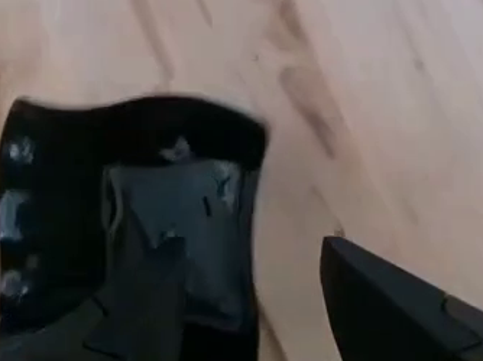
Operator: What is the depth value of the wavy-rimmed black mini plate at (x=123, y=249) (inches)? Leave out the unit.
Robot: 5.1
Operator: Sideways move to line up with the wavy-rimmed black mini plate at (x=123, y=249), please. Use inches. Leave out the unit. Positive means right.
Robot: -1.4
